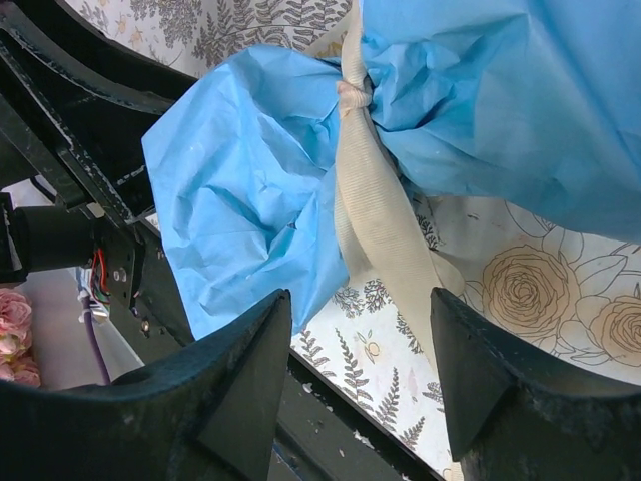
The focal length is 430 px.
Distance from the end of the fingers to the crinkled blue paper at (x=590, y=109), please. 0.089 metres
